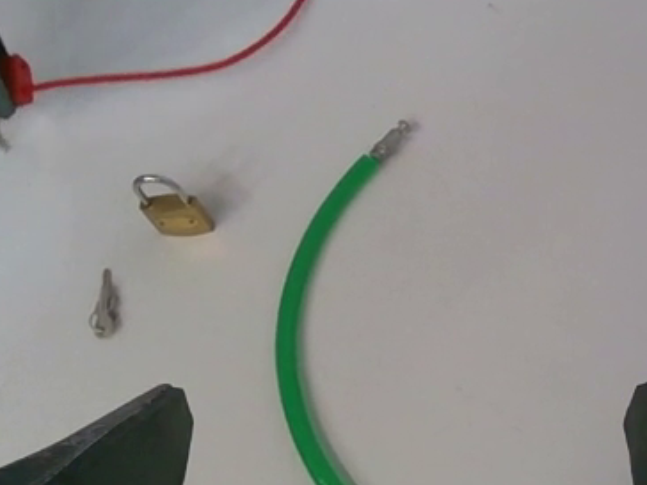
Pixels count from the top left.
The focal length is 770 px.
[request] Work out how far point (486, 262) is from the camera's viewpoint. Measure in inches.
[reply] 17.6in.
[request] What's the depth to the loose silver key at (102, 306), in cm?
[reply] 49.7cm.
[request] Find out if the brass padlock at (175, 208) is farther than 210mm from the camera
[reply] Yes.
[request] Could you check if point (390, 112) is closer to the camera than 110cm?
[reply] Yes.
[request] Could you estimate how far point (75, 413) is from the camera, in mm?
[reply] 467mm.
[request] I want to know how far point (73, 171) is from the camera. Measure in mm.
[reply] 565mm.
